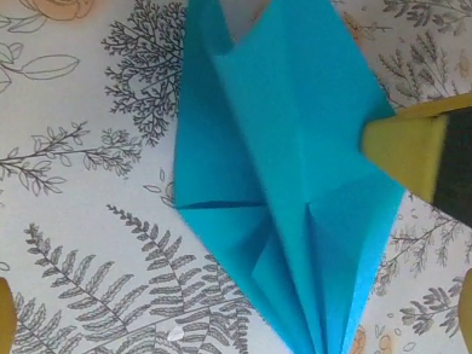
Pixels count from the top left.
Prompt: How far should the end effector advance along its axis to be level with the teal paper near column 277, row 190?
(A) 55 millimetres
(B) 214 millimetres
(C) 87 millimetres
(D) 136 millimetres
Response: C

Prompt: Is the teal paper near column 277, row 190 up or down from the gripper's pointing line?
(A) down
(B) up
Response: A

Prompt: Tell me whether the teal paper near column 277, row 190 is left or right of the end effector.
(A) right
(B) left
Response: A

